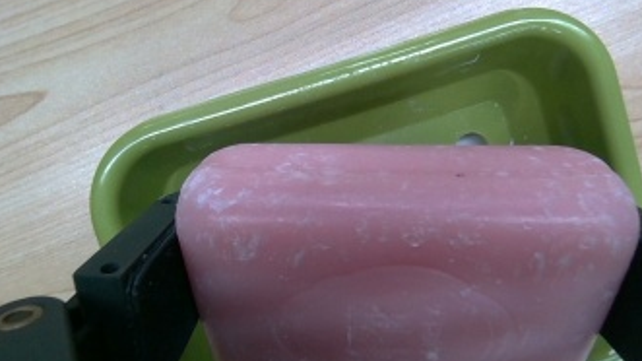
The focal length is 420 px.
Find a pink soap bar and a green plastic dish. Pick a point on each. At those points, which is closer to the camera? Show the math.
Pink soap bar: at (408, 268), depth: about 6.9 cm
Green plastic dish: at (507, 78), depth: about 11.8 cm
Depths: 6.9 < 11.8
Closer: pink soap bar
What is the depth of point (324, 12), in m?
0.132
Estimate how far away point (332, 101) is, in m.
0.102
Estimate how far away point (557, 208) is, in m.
0.066
